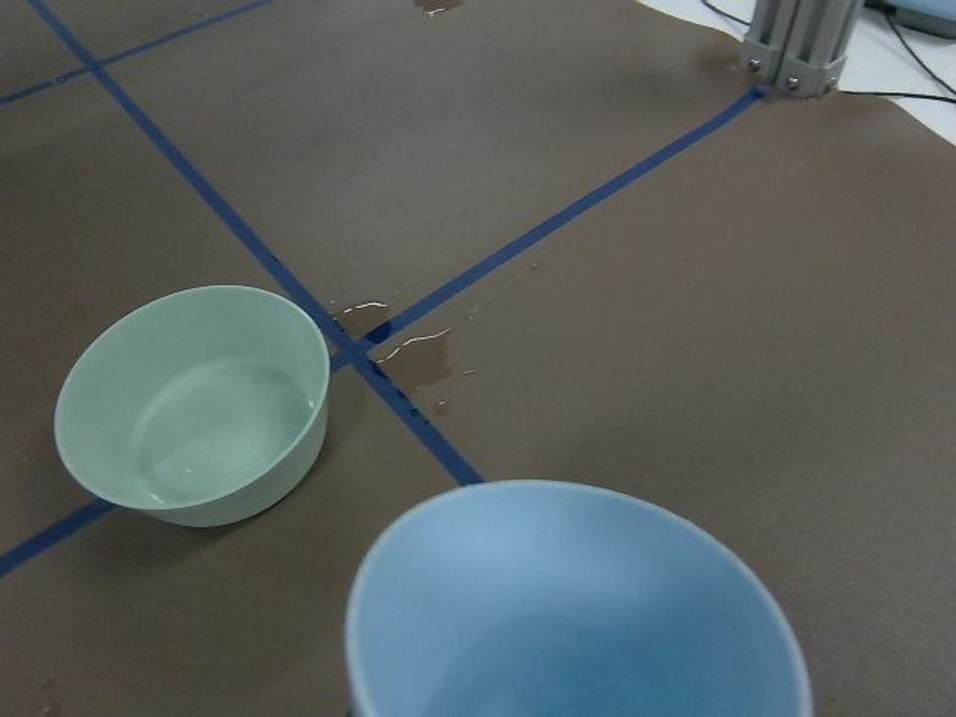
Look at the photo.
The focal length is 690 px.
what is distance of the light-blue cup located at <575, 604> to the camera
206 mm.
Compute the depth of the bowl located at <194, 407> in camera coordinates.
350 mm.
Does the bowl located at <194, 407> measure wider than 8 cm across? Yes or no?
Yes.
